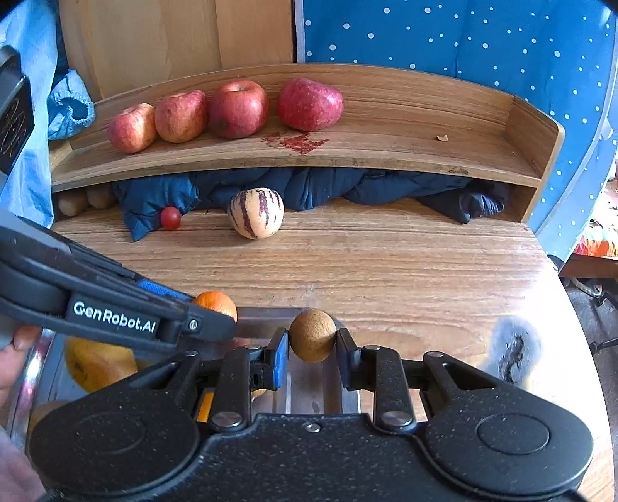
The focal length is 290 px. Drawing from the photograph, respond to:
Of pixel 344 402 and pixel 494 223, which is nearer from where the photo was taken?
pixel 344 402

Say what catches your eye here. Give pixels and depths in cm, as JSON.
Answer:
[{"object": "striped melon", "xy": [255, 212], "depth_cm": 23.9}, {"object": "tray", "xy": [262, 314], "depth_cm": 20.3}, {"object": "brown kiwi", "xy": [312, 334], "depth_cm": 13.5}, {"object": "red stain", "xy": [295, 140], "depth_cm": 27.0}, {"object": "raised wooden shelf", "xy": [386, 146], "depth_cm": 26.2}, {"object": "cherry tomato", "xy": [170, 217], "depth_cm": 27.8}]

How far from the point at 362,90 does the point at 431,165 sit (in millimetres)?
126

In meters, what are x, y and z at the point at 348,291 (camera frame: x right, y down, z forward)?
(0.029, 0.021, 0.232)

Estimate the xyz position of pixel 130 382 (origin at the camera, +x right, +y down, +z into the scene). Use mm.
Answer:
(-52, 33, 65)

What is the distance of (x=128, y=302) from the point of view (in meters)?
0.076

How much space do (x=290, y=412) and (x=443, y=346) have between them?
12.1 centimetres

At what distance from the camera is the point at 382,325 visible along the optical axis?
210 mm

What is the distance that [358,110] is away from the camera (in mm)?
305

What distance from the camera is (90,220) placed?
1.000ft

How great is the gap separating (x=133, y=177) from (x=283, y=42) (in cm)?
22.8

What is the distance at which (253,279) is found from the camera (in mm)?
241

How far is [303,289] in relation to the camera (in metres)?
0.234

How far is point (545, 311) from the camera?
206 millimetres

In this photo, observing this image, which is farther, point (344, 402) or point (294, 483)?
point (344, 402)

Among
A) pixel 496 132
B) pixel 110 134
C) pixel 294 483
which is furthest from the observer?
pixel 496 132

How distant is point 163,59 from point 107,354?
0.352 metres

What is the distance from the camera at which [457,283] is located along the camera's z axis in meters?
0.234
